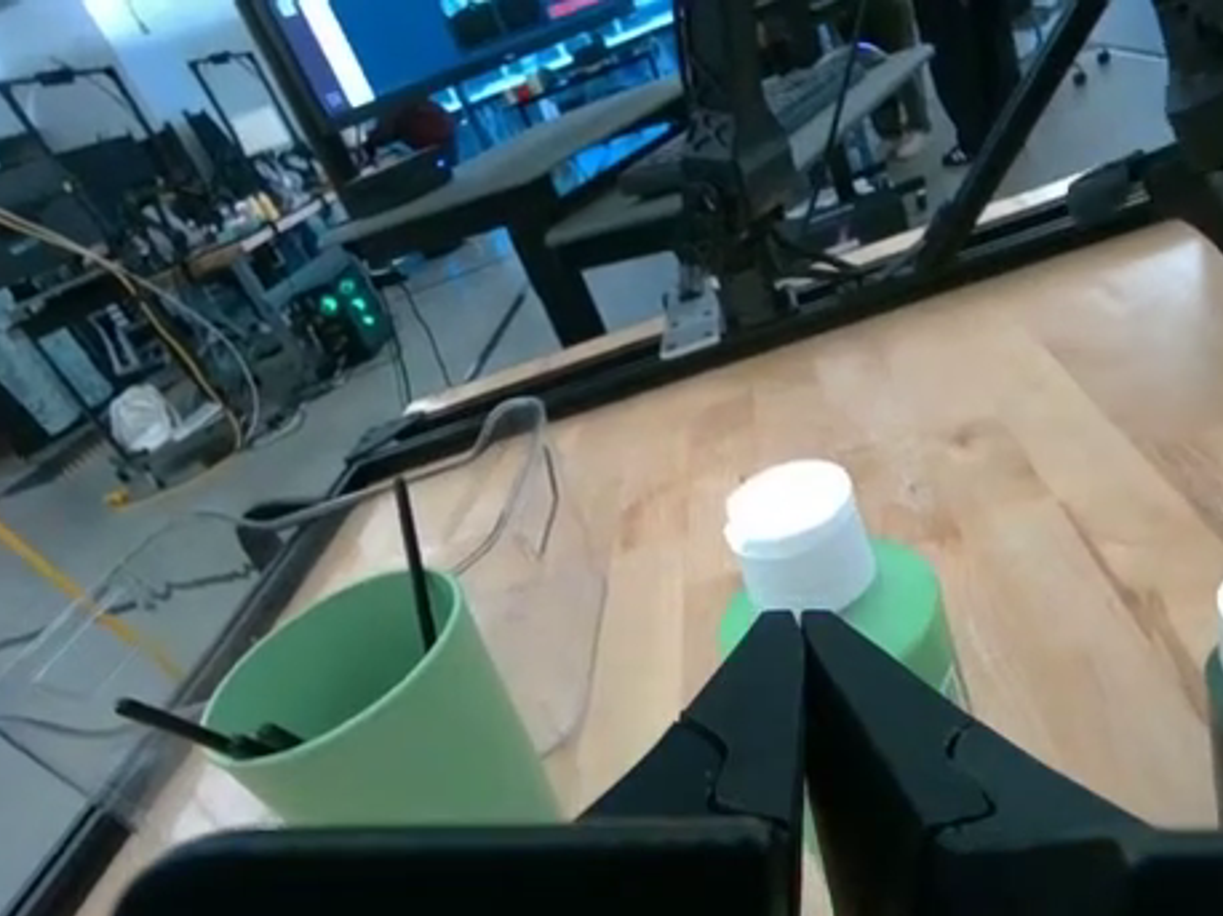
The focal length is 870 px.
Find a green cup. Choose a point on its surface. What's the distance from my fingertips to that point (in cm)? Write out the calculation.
Where the fingertips would meet: at (792, 641), depth: about 11.0 cm
Green cup: at (417, 757), depth: about 25.0 cm
Forward = object depth - fingertip depth = 25.0 - 11.0 = 14.0 cm
Right of the fingertips: about -9.5 cm
Down from the fingertips: about 5.8 cm
Total distance = sqrt(forward^2 + right^2 + down^2) = sqrt(14.0^2 + (-9.5)^2 + 5.8^2) = 17.9 cm
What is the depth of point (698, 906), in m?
0.036
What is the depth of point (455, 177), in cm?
125.6
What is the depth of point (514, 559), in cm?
35.4
